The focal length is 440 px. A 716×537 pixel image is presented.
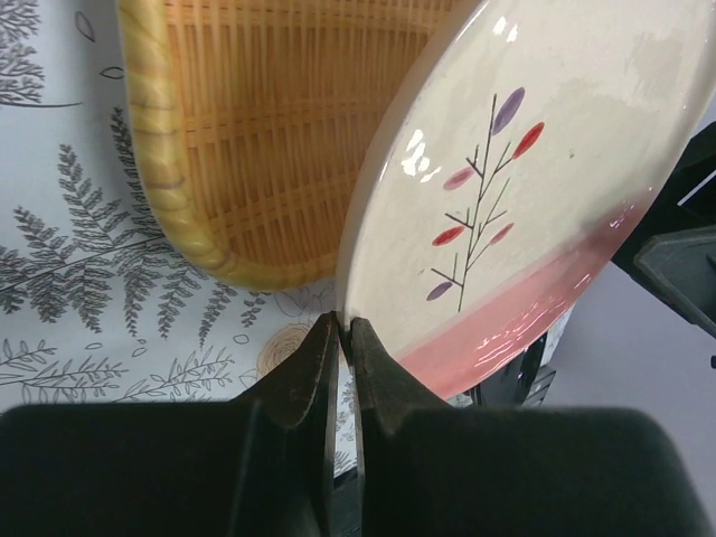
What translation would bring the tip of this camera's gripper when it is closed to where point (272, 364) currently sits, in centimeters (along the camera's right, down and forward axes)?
(-3.7, 2.8, 7.1)

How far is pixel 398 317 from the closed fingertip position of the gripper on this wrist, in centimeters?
2.2

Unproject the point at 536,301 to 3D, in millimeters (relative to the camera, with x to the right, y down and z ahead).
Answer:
(105, 16, 246)

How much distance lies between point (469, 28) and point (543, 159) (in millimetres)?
83

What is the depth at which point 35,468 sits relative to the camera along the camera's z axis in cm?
3.1

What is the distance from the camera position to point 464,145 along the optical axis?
136mm

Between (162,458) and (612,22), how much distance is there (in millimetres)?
199

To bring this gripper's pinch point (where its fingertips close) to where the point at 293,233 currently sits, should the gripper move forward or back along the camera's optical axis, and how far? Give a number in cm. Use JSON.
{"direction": "forward", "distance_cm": 2.3}

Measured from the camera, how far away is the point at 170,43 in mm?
111

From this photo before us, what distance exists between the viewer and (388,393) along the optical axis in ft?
0.269

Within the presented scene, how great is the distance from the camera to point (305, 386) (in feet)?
0.280

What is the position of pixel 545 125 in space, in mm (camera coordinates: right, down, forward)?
(74, -55, 164)

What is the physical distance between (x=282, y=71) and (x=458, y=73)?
0.211ft

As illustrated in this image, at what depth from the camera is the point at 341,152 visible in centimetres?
18.4

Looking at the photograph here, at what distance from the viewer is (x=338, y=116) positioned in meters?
0.177

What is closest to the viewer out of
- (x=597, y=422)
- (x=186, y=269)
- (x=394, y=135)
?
(x=597, y=422)

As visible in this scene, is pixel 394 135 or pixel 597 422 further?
pixel 394 135

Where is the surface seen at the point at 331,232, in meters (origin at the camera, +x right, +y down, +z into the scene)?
(-0.007, -0.017, 0.187)

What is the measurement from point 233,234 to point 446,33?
0.291 ft

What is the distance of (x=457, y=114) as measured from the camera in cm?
12.6

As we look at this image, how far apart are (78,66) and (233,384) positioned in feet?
0.461

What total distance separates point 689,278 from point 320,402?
0.699ft

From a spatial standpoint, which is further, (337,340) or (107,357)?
(107,357)

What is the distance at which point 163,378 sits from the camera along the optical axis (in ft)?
0.573

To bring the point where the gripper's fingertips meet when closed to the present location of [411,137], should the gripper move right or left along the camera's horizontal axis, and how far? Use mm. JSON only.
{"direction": "right", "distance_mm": 18}

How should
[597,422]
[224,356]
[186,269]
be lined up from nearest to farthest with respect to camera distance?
[597,422]
[186,269]
[224,356]
